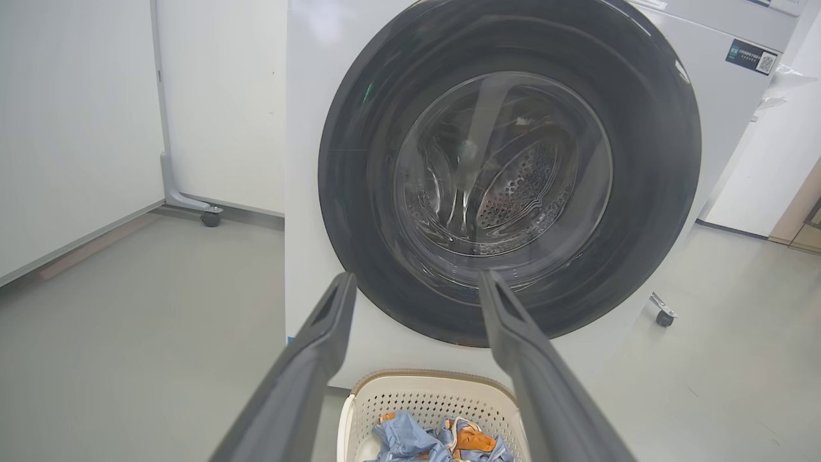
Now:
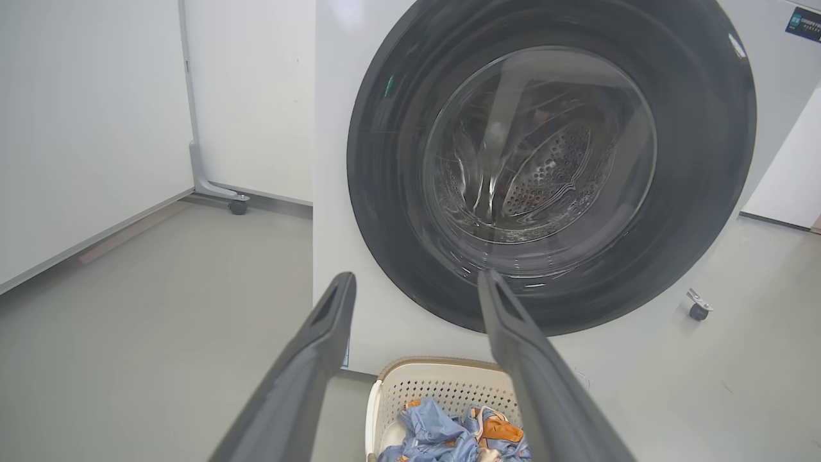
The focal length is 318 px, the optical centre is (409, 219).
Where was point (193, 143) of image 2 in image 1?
[164, 154]
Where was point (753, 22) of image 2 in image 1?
[699, 49]
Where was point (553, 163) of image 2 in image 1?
[522, 178]
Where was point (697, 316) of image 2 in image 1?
[663, 322]
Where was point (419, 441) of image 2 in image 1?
[393, 455]
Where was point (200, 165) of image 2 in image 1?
[171, 177]
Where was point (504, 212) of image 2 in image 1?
[476, 225]
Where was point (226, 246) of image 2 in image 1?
[197, 259]
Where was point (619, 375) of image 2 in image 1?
[588, 382]
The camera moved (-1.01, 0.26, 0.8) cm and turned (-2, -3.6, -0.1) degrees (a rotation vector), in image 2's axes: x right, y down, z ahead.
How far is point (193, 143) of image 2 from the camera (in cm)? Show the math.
Same point in image 1: (164, 154)
Lens distortion: small
With the camera's turn undone = (164, 154) rotated by (2, 3.6, 0.1) degrees = (193, 145)
Disparity in y = 145 − 143 = 2 px, too small to triangulate
Estimated depth ≈ 100.8 cm
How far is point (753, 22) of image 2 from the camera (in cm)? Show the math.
Same point in image 1: (699, 49)
Lens distortion: too large to triangulate
Estimated depth ≈ 30.2 cm
